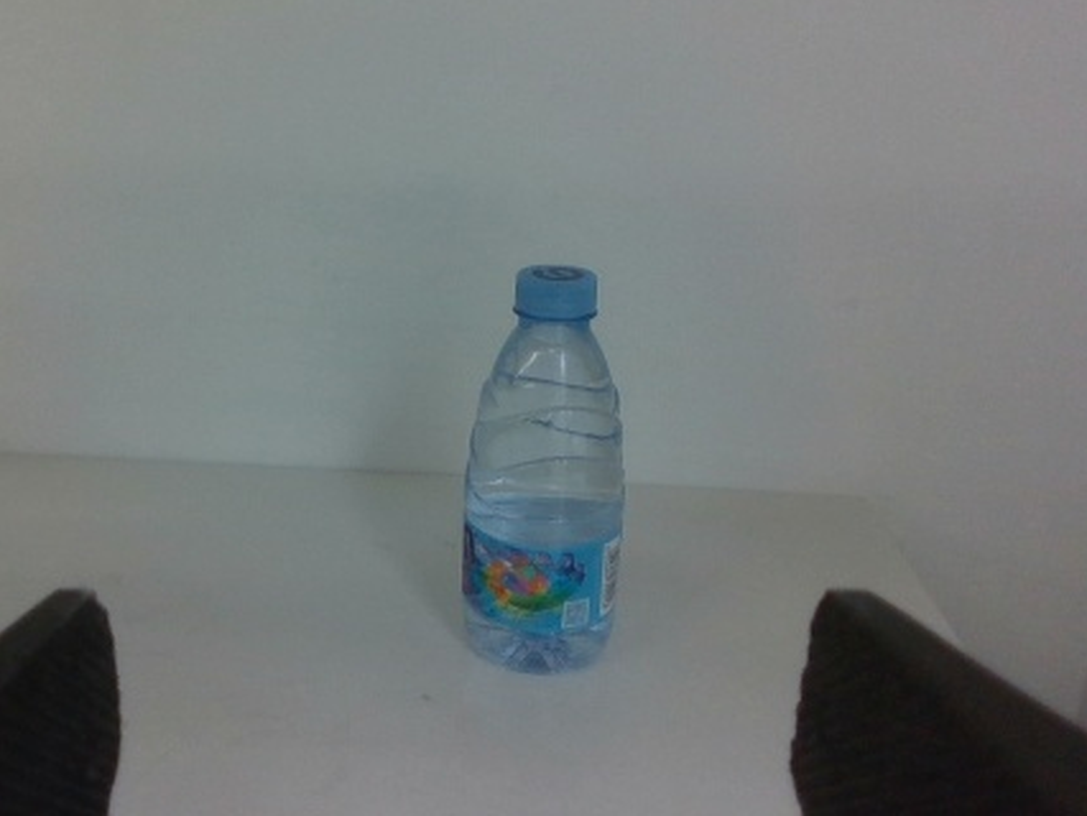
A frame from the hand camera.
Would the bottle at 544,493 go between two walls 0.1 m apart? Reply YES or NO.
YES
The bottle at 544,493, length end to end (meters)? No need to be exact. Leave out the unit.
0.17
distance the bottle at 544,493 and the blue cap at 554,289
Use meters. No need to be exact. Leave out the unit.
0.08
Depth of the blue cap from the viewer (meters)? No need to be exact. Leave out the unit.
0.44
